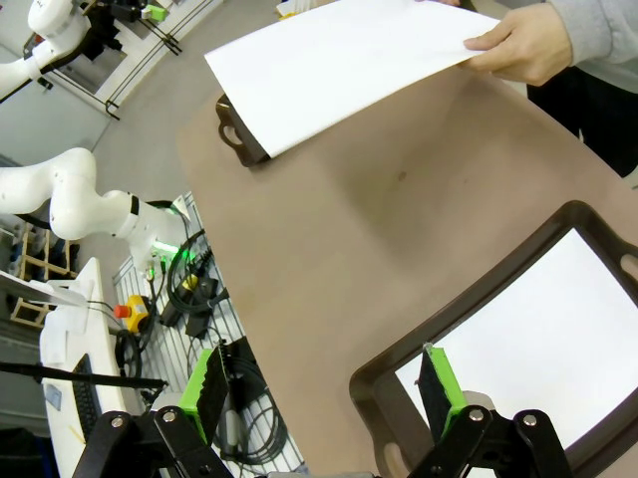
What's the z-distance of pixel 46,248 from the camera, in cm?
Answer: 264.3 cm
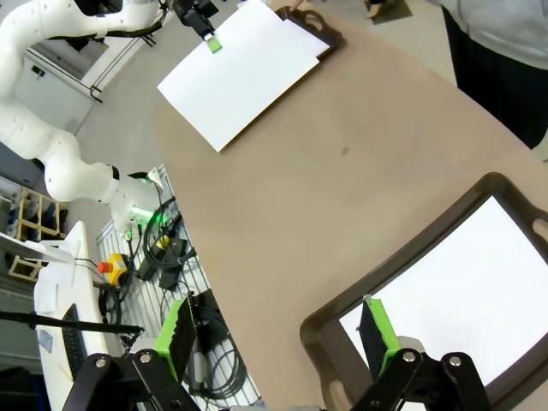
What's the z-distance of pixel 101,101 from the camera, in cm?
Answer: 344.4 cm
